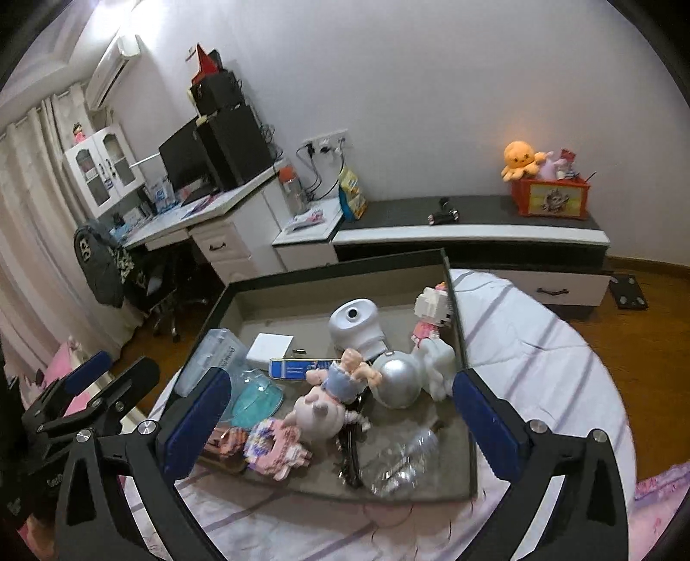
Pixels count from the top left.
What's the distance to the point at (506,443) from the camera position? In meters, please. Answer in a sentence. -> The point at (506,443) lies at roughly 0.062 m from the camera.
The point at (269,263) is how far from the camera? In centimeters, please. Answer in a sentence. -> The camera sees the point at (269,263) at a depth of 119.9 cm.
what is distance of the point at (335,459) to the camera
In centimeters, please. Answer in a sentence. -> From the lens, the point at (335,459) is about 19.0 cm away.
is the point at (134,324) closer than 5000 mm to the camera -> yes
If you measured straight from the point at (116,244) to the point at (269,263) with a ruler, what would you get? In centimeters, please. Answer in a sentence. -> The point at (116,244) and the point at (269,263) sit about 127.6 cm from each other.
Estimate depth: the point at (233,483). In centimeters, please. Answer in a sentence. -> Relative to the camera, the point at (233,483) sits at a depth of 19.1 cm.
